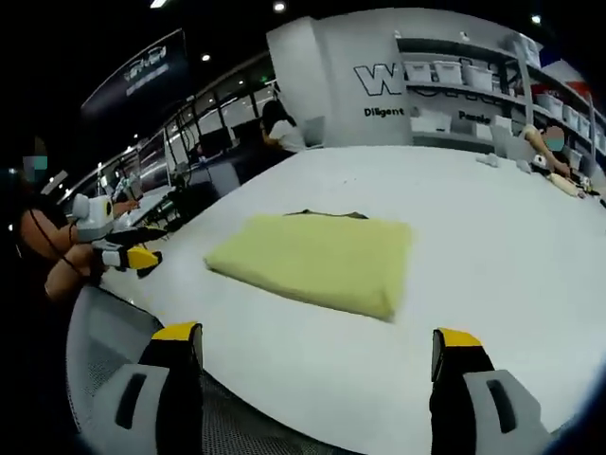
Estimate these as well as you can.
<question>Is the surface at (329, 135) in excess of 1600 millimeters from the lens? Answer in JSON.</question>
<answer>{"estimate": true}</answer>
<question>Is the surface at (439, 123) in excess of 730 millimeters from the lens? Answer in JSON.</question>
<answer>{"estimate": true}</answer>
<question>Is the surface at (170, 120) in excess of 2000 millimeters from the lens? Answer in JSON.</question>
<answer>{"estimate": true}</answer>
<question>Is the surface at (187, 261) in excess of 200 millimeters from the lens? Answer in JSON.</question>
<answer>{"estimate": true}</answer>
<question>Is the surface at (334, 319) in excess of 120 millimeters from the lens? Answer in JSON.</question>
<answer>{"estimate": true}</answer>
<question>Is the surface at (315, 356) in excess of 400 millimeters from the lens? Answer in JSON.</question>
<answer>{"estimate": false}</answer>
